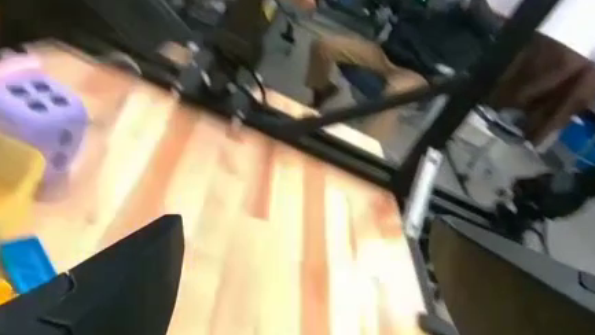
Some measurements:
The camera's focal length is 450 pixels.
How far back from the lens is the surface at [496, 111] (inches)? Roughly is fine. 132in.
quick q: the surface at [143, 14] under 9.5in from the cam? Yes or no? Yes.
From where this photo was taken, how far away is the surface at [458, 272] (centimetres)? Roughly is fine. 10cm.
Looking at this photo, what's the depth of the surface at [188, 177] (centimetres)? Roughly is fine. 57cm.
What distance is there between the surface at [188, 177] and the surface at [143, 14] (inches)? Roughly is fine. 16in.
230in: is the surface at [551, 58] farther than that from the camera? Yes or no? No.
